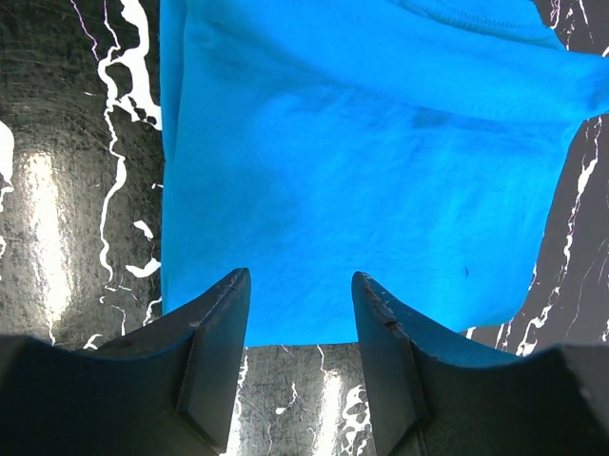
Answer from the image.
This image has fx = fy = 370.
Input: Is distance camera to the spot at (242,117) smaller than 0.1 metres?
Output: No.
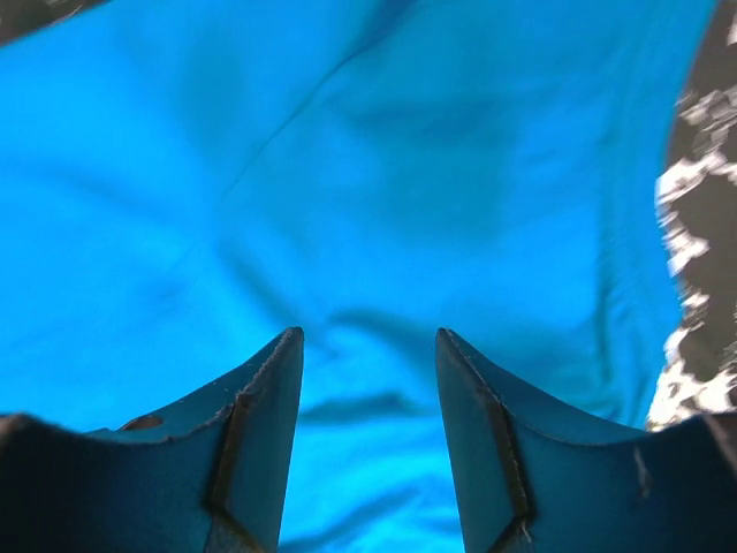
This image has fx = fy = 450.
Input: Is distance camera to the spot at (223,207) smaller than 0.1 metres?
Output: No.
